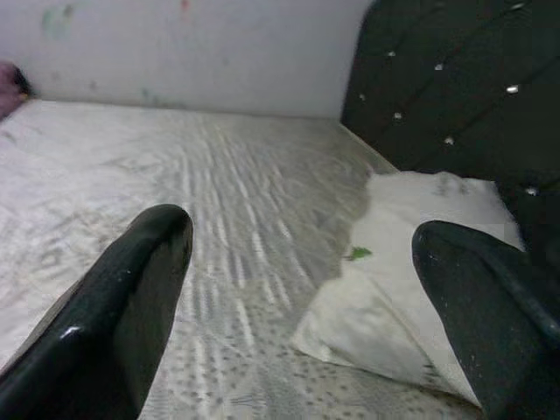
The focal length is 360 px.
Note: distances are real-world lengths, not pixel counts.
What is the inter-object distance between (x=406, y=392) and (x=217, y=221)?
1.607 feet

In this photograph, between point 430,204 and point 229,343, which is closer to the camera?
point 229,343

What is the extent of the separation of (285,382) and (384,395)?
0.140m

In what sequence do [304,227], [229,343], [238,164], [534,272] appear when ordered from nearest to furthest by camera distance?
[534,272] → [229,343] → [304,227] → [238,164]

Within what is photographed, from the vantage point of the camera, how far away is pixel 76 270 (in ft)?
1.985

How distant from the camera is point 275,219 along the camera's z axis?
844mm

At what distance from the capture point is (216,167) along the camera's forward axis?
1028 millimetres

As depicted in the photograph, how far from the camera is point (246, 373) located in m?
0.490

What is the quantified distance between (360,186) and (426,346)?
66.5 centimetres

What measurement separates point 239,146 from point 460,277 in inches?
45.43

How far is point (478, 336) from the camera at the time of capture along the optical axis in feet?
0.252

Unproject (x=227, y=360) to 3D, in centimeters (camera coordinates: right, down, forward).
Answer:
(-7.8, 21.1, 50.2)

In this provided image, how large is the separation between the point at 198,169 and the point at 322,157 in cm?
44.4

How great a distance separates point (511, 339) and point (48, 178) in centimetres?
98.5

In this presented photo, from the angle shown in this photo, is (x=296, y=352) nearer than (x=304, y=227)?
Yes

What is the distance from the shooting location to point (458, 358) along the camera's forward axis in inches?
3.38

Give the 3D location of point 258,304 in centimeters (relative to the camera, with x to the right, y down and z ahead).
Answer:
(-4.1, 15.9, 60.0)

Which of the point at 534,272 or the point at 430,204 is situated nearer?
the point at 534,272

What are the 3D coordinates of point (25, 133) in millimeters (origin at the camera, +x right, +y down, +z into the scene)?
(-746, -223, 1031)

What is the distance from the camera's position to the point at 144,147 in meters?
1.069

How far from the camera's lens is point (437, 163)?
1.056 meters

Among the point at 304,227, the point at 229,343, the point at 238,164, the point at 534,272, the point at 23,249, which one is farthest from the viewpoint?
the point at 238,164

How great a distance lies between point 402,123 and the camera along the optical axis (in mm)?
1208
